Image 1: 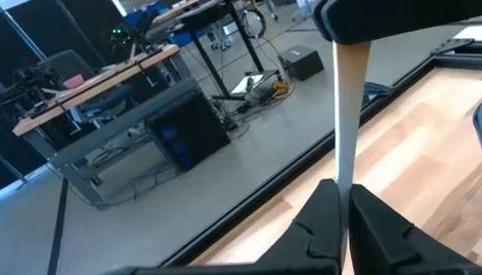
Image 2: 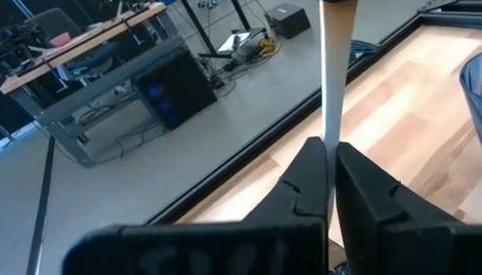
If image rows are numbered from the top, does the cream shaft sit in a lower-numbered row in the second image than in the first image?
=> Yes.
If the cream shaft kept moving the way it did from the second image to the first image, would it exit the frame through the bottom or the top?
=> The bottom.
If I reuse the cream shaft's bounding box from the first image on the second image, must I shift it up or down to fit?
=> Up.
